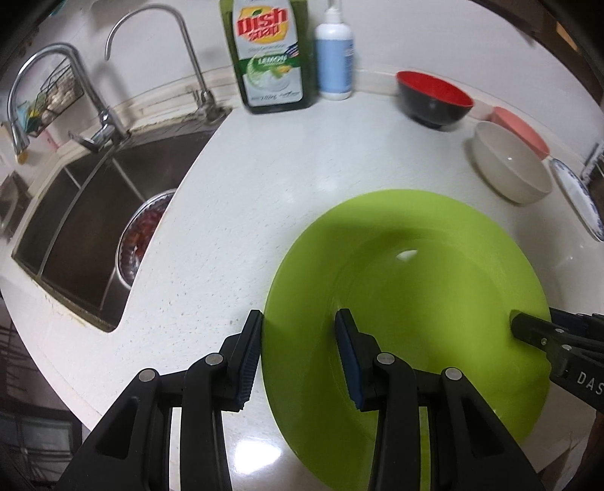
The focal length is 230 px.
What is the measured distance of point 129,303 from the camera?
0.538ft

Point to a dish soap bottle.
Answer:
(270, 57)

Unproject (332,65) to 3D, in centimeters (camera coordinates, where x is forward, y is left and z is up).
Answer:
(24.1, -4.6, 26.8)

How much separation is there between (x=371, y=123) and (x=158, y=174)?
1.410 ft

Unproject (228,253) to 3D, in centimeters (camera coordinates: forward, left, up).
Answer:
(18.0, 5.7, 0.2)

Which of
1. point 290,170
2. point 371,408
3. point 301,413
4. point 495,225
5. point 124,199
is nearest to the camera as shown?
point 371,408

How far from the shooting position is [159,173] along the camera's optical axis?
410mm

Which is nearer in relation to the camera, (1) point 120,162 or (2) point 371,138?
(2) point 371,138

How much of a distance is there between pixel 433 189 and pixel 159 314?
0.902 ft

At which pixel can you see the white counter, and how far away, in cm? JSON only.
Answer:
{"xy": [245, 212], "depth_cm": 19.9}

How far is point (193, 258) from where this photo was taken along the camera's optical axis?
18.1 cm

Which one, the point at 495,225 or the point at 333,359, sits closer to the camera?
the point at 333,359

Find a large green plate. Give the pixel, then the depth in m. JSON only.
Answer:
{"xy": [415, 283], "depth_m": 0.136}

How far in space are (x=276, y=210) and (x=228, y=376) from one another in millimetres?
149

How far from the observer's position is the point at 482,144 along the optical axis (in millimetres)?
171

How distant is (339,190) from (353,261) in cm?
9.1

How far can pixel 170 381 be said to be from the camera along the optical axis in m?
0.066

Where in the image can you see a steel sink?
(76, 227)

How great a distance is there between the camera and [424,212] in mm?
147

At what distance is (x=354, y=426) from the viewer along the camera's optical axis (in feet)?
0.294

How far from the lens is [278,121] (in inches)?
10.74

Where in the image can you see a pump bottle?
[334, 57]
